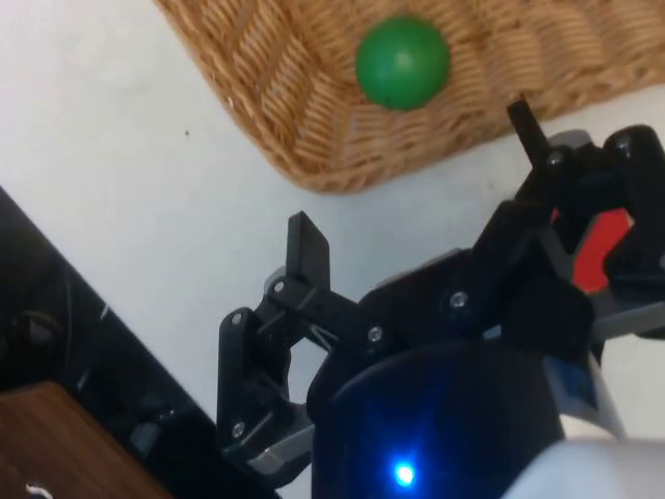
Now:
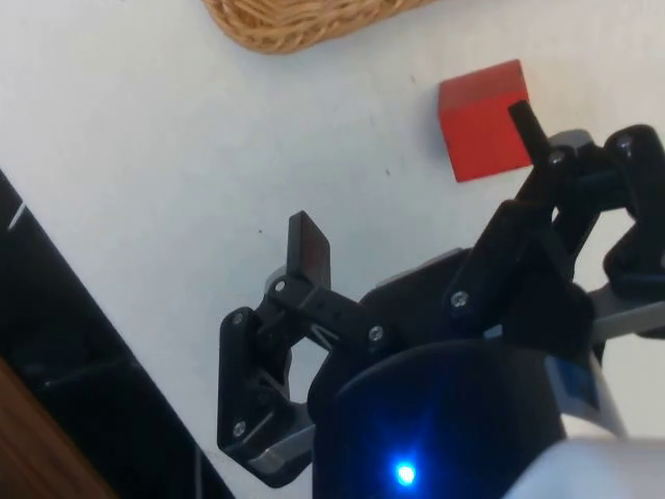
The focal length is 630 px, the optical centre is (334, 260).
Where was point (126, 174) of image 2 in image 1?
[207, 287]
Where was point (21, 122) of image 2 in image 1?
[105, 247]
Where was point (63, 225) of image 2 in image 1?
[154, 333]
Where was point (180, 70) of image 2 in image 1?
[249, 194]
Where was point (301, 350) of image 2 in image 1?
hidden
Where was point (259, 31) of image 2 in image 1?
[321, 176]
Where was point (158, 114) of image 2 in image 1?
[232, 234]
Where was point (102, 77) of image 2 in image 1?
[176, 205]
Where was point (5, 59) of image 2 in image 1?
[84, 194]
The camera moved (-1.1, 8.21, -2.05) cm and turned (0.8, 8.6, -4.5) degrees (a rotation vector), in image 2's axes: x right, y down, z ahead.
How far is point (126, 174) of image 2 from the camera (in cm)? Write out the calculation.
Match in image 1: (207, 287)
Lens distortion: small
Without the rotation = (207, 287) rotated by (-0.8, -8.6, 4.5) degrees = (103, 283)
Disparity in y = 283 − 174 = 109 px
Pixels from centre = 283 − 260 = 23 px
Depth = (focal length × move down − pixels from centre × move ahead) / disparity = (630 × 8.21 − 23 × (-2.05)) / 109 = (5172.3 − (-47.15)) / 109 = 5219.45 / 109 = 47.9 cm
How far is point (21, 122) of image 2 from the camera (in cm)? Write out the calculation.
Match in image 1: (105, 247)
Lens distortion: small
Without the rotation = (105, 247) rotated by (-0.8, -8.6, 4.5) degrees = (-7, 232)
Disparity in y = 232 − 122 = 110 px
Pixels from centre = 232 − 260 = -28 px
Depth = (focal length × move down − pixels from centre × move ahead) / disparity = (630 × 8.21 − (-28) × (-2.05)) / 110 = (5172.3 − 57.4) / 110 = 5114.9 / 110 = 46.5 cm
